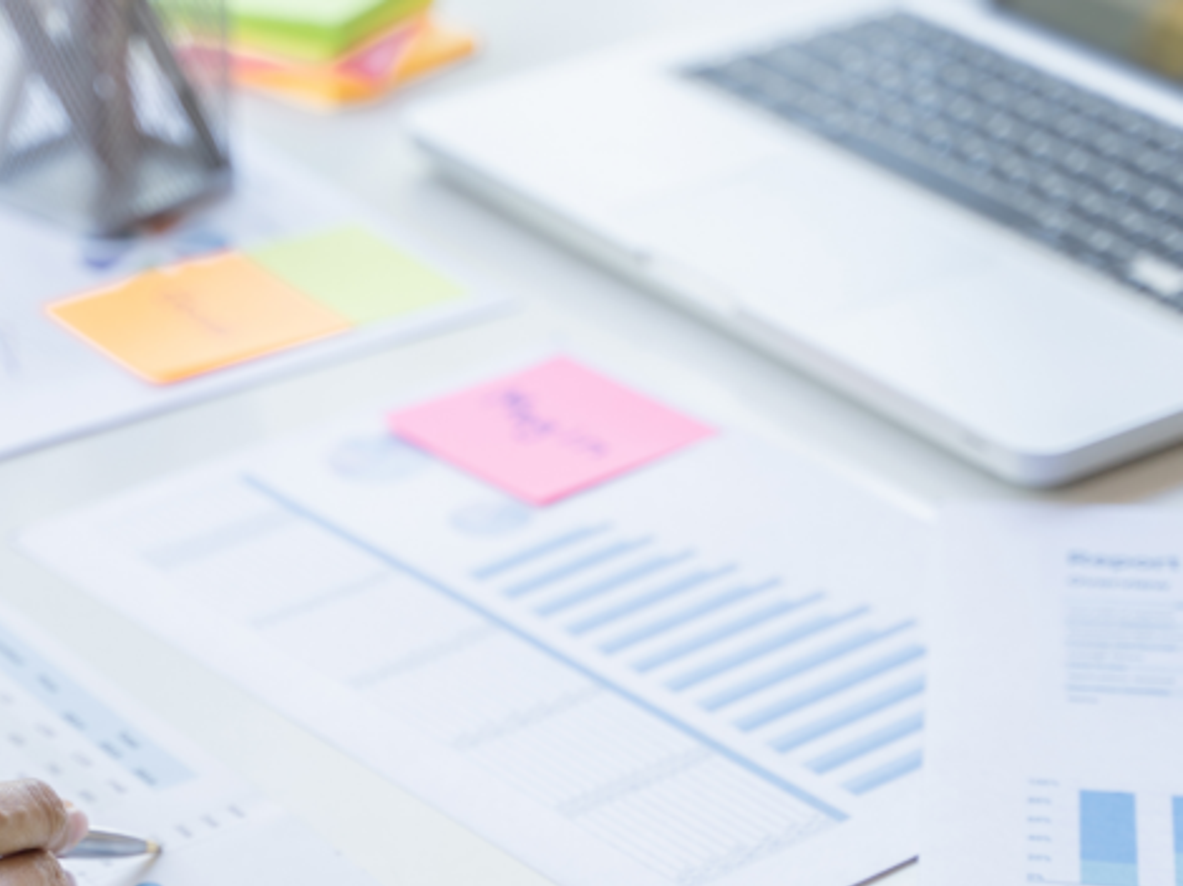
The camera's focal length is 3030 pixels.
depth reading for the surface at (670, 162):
1095 mm
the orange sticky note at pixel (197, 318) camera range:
1056 mm
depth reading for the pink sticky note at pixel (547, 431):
989 mm
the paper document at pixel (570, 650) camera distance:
883 mm
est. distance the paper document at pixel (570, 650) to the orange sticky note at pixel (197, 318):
244 mm
